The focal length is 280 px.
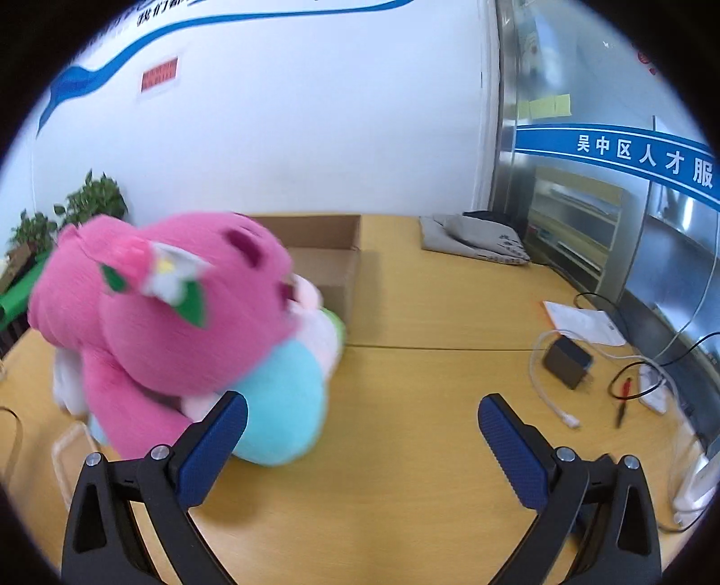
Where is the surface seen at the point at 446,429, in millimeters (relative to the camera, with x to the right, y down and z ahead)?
(85, 119, 252)

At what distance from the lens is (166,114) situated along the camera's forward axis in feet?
2.473

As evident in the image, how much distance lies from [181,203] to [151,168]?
10.27 inches

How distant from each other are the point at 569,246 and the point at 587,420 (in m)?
0.591

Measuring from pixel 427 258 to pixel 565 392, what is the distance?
44.0cm

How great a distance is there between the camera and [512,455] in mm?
75

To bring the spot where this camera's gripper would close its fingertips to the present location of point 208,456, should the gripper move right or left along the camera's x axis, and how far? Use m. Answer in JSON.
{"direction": "left", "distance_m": 0.052}

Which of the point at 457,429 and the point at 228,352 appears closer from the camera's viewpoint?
the point at 228,352

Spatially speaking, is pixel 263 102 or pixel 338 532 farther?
pixel 263 102

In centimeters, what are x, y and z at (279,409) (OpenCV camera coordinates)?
(-5.5, 6.6, 17.2)

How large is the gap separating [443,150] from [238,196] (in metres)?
0.836

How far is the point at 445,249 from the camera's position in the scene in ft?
2.214

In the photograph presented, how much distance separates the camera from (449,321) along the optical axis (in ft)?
1.355

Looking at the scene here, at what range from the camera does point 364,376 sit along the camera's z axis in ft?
1.024

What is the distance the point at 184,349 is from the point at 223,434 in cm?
6.7

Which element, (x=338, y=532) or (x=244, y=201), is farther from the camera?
(x=244, y=201)

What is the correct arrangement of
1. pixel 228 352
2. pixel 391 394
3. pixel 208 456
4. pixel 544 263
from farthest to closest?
pixel 544 263 > pixel 391 394 > pixel 228 352 > pixel 208 456

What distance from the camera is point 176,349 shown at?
0.126m

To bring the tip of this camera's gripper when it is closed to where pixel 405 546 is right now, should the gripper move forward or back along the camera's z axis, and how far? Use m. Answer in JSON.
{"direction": "forward", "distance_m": 0.024}

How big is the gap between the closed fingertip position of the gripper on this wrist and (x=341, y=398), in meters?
0.166

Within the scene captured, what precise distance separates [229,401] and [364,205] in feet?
3.371

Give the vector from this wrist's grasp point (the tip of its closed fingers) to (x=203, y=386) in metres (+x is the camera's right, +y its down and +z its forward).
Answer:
(-0.094, 0.008, 0.010)

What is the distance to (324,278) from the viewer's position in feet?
1.664

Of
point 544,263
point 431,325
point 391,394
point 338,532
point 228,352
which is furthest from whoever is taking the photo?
point 544,263

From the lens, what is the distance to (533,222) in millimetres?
792

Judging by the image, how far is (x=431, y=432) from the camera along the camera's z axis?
0.817ft

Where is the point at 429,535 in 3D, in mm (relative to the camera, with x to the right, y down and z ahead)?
(53, 177, 160)
